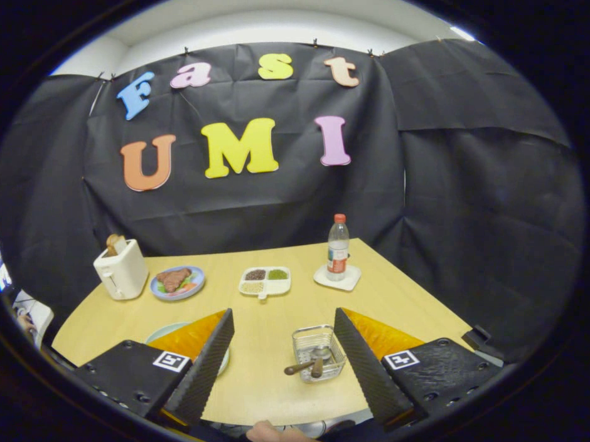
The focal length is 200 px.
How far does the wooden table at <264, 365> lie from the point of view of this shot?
around 29.4 cm

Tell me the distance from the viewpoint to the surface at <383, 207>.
around 106.1 cm

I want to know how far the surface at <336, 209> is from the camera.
around 107.8 cm

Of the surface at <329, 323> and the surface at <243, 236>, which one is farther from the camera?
the surface at <243, 236>

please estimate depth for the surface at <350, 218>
around 109.9 cm

